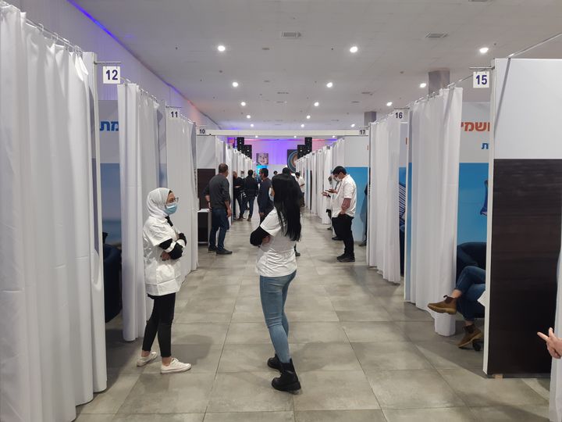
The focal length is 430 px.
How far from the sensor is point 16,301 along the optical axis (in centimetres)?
202

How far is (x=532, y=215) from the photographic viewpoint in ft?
9.66

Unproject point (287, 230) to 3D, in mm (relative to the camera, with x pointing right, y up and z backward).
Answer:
(42, -127, -2734)

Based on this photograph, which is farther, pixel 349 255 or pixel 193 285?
pixel 349 255

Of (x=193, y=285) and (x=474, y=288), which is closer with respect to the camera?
(x=474, y=288)

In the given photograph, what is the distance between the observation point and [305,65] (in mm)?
11242

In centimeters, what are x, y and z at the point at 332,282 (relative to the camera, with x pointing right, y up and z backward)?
(68, -95, -571)

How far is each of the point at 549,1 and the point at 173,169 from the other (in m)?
6.86

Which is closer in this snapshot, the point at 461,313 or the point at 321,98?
the point at 461,313

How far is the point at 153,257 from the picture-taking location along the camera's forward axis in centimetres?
294

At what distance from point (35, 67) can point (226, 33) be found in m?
7.10

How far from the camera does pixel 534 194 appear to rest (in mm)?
2936

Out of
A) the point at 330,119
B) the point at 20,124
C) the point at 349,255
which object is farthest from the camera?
the point at 330,119

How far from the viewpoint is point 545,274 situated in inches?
117

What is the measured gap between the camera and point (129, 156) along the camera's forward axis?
11.8 ft

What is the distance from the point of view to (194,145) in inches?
259

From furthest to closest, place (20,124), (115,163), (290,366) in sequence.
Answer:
(115,163) > (290,366) > (20,124)

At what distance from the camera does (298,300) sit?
491 centimetres

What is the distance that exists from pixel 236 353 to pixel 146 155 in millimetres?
1952

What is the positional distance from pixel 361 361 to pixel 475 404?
86cm

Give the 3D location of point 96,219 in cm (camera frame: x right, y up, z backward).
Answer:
(-121, -6, -281)

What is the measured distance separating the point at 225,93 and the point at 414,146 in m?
11.5

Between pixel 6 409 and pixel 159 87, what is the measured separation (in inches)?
462
